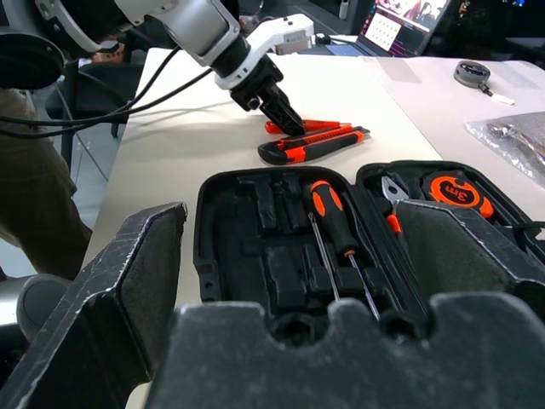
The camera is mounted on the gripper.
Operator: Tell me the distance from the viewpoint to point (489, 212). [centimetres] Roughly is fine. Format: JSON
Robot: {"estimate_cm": 31}
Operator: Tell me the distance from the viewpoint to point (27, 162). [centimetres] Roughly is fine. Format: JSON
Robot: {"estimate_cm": 65}
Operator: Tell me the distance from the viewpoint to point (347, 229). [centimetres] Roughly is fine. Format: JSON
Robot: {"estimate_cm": 28}
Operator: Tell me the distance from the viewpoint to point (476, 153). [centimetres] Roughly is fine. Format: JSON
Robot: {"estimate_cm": 42}
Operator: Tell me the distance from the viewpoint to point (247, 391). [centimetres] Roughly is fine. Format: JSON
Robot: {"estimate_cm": 4}
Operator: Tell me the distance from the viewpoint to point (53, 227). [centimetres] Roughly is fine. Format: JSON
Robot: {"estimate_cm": 79}
